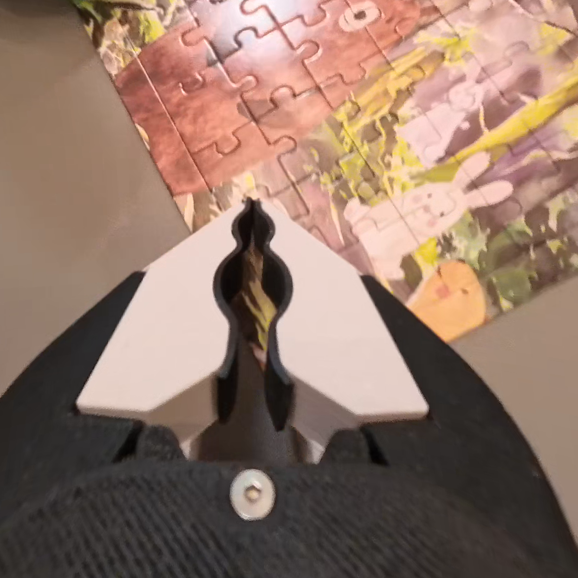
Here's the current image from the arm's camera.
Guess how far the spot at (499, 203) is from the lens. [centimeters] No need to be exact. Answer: 15
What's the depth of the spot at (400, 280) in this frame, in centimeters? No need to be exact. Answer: 15
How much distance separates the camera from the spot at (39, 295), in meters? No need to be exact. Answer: 0.15
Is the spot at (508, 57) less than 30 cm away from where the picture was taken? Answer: yes
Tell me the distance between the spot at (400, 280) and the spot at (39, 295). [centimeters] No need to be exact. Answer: 15
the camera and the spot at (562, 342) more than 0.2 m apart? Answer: no
